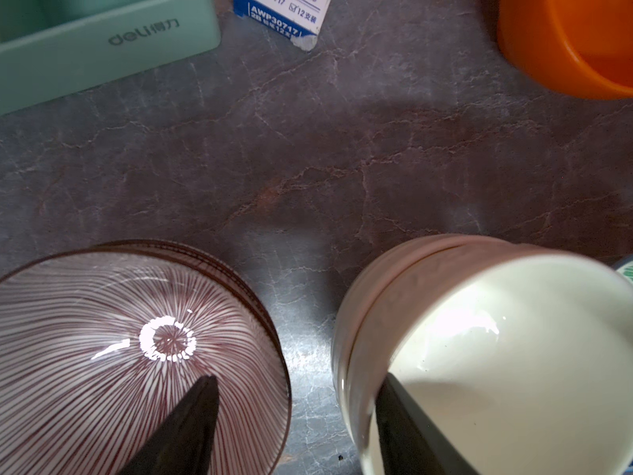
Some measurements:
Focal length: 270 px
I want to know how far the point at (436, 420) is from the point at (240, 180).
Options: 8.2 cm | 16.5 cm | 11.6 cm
16.5 cm
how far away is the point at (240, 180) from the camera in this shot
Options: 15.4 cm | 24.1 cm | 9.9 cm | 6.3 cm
15.4 cm
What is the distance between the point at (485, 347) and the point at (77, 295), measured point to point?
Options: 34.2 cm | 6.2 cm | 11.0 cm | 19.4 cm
19.4 cm
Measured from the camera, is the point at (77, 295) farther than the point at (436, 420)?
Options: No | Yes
No
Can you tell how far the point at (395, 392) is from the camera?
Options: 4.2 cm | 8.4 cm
8.4 cm
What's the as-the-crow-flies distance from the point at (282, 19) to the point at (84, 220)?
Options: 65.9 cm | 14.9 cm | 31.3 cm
14.9 cm
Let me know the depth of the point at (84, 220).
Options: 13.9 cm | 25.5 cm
13.9 cm
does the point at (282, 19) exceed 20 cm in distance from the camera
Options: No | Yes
No
